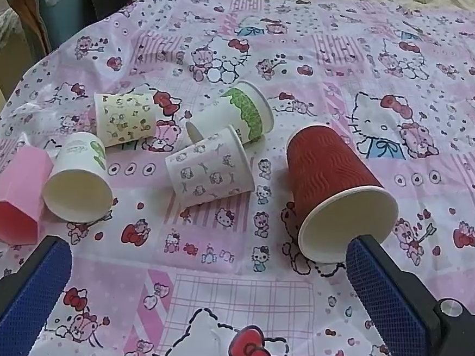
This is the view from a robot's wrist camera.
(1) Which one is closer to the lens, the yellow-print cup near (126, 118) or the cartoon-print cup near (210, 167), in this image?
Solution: cartoon-print cup
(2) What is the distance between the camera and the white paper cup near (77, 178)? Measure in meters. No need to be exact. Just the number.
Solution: 0.30
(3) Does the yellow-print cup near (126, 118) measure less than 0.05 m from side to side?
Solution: no
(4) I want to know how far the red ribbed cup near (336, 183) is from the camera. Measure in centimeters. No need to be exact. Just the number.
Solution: 24
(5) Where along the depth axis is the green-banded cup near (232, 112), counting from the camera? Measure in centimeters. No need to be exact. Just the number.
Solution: 36
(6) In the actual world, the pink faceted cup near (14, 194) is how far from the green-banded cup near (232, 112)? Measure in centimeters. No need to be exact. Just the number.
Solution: 24
